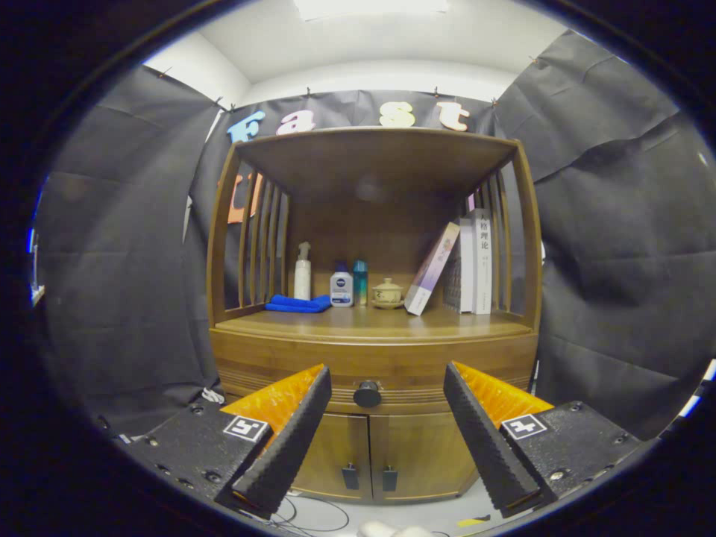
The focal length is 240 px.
<question>how far the point at [555, 203] from the point at [239, 356]
In millimetres, please. Return JSON.</question>
<answer>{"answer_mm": 1159}</answer>
<question>depth from camera for the point at [212, 151]
In millimetres, please. Return JSON.</question>
<answer>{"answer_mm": 1119}</answer>
<question>Judging from the image, how far is the point at [346, 236] from the point at [212, 151] in millimetres? Return JSON.</question>
<answer>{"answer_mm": 1256}</answer>
<question>Camera distance of the point at [259, 292] in millimetres? Return JSON.</question>
<answer>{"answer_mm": 541}</answer>
<question>How far away does the point at [346, 236] sit from the point where this was shot in millimetres? Return JSON.</question>
<answer>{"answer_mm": 687}</answer>
